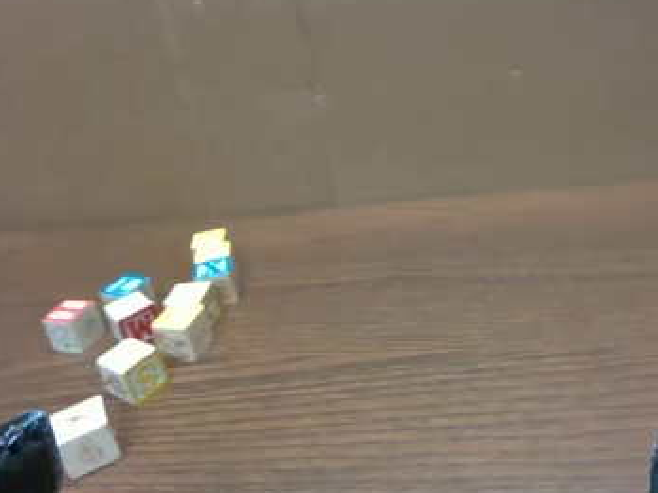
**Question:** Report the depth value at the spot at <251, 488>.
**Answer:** 338 mm

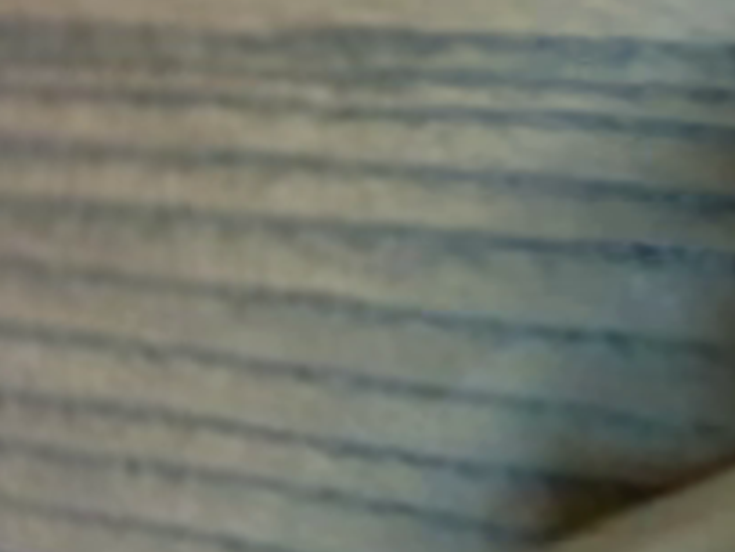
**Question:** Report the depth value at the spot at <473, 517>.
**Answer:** 126 mm

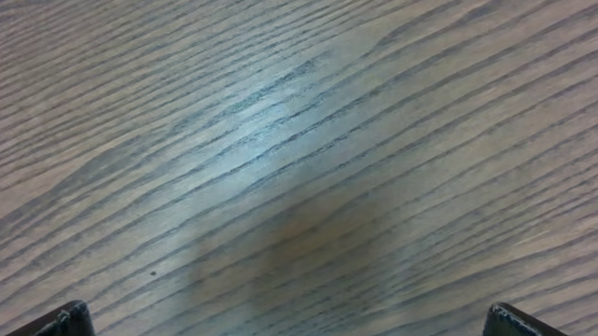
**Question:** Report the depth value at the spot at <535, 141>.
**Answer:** 189 mm

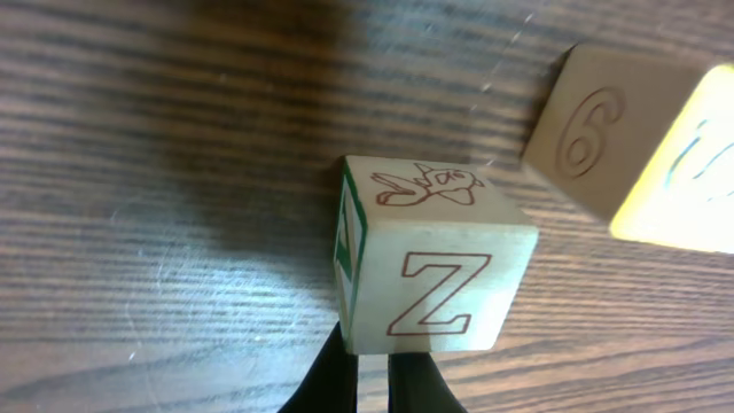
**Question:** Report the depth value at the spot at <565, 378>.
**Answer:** 139 mm

